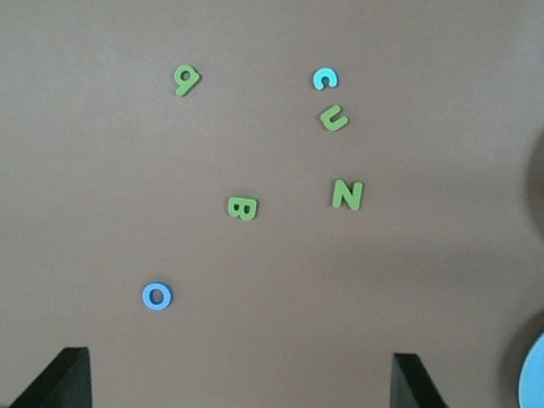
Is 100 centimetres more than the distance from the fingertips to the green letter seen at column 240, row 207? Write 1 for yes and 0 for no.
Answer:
1
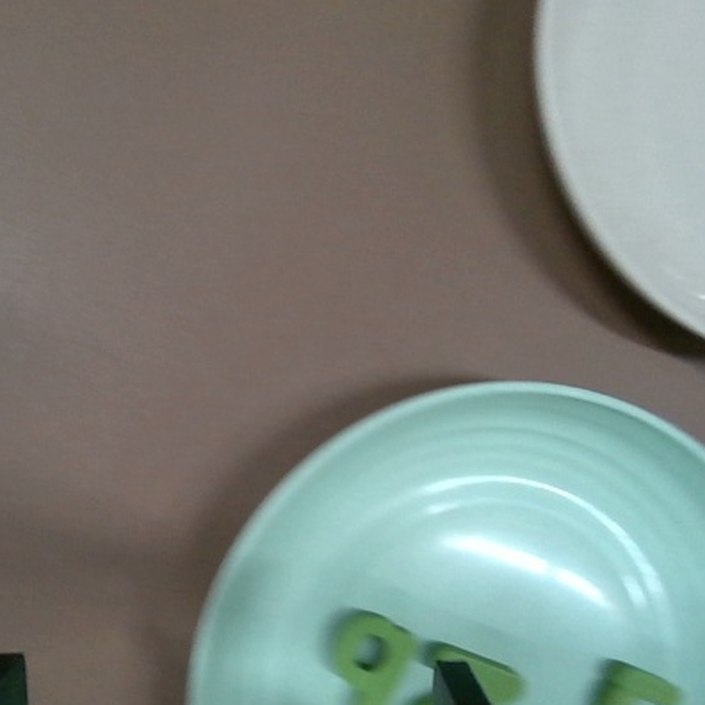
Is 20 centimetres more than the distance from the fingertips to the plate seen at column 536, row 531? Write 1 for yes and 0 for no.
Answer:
1
